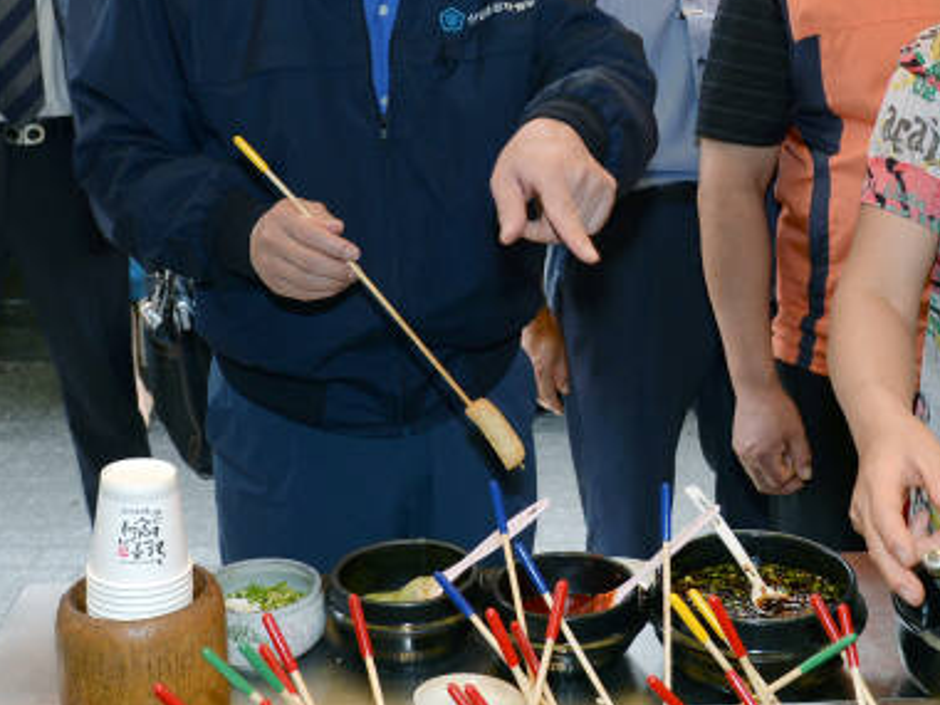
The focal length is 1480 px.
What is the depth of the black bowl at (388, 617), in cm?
134.2
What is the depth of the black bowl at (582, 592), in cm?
136.0
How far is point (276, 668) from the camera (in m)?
1.21
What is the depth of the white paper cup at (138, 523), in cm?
111.4
